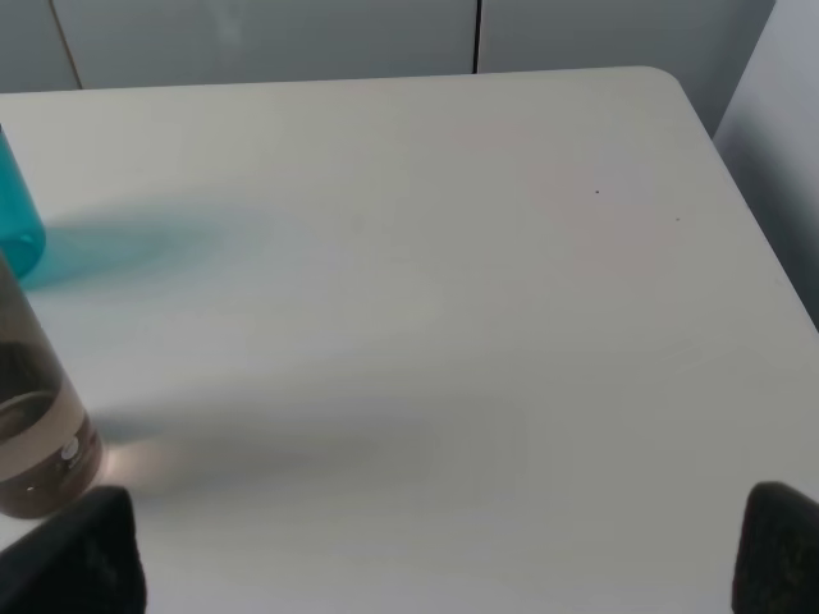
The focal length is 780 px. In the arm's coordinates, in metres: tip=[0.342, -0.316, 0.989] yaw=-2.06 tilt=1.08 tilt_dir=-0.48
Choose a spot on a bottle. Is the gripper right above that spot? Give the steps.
Bottle: at (33, 422)
Where the gripper would land: below the picture
Error right in the picture ≈ -0.163 m
Error up in the picture ≈ 0.130 m
Picture right, in the arm's axes = (cos(yaw), sin(yaw)) = (cos(-2.06), sin(-2.06)) = (-0.470, -0.883)
Picture up, in the arm's axes = (-sin(yaw), cos(yaw)) = (0.883, -0.470)
Move = error right × picture right + error up × picture up = -0.163 × (-0.470, -0.883) + 0.130 × (0.883, -0.470) = (0.191, 0.083) m
New position = tip + move = (0.342, -0.316) + (0.191, 0.083) = (0.533, -0.233) m
Distance to move = √(0.191² + 0.083²) = 0.208 m
Lined up (within 0.02 m)? 0.208 ≥ 0.02, so no
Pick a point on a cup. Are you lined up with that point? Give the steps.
Cup: at (14, 218)
Where the gripper would land: below the picture
Error right in the picture ≈ -0.238 m
Error up in the picture ≈ 0.302 m
Picture right, in the arm's axes = (cos(yaw), sin(yaw)) = (cos(-2.06), sin(-2.06)) = (-0.470, -0.883)
Picture up, in the arm's axes = (-sin(yaw), cos(yaw)) = (0.883, -0.470)
Move = error right × picture right + error up × picture up = -0.238 × (-0.470, -0.883) + 0.302 × (0.883, -0.470) = (0.379, 0.068) m
New position = tip + move = (0.342, -0.316) + (0.379, 0.068) = (0.721, -0.248) m
Distance to move = √(0.379² + 0.068²) = 0.385 m
Lined up (within 0.02 m)? 0.385 ≥ 0.02, so no
